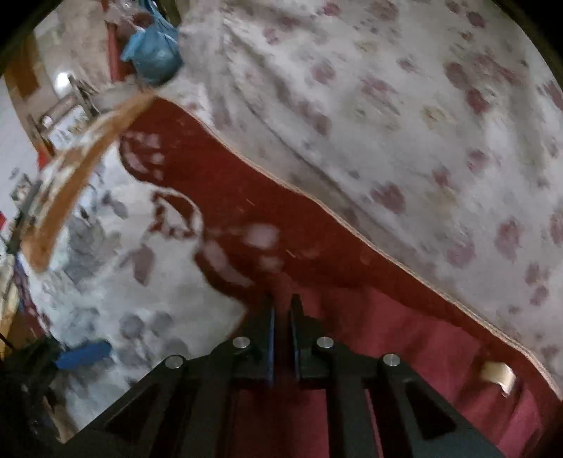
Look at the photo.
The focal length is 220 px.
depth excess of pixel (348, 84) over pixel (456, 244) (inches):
1
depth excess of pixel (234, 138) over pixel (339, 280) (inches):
4
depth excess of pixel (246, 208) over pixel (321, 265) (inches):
2
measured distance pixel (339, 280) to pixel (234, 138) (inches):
9
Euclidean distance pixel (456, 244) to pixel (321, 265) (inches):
5
